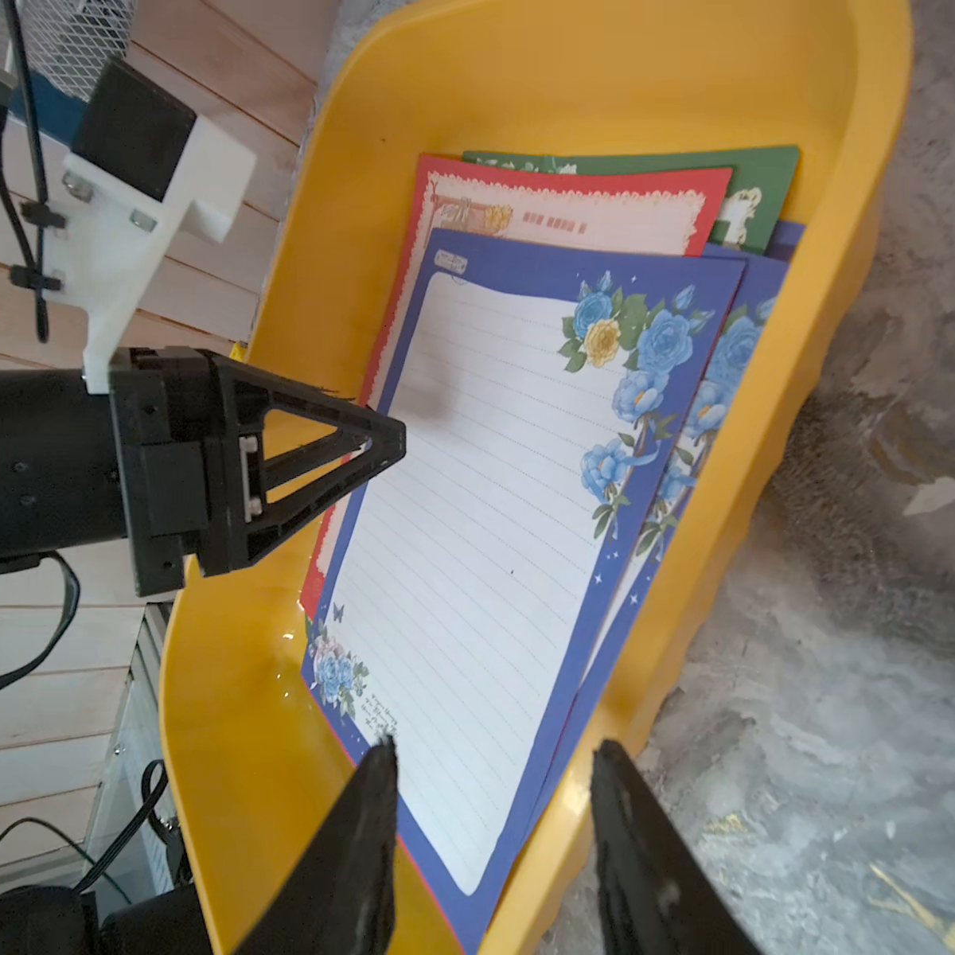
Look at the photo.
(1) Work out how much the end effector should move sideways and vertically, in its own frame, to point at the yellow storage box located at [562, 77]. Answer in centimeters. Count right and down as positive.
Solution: 2.1, -11.9
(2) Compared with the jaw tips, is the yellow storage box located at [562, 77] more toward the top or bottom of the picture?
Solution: top
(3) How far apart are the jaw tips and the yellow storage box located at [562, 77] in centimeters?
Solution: 20.4
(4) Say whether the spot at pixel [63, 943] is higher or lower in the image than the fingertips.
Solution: lower
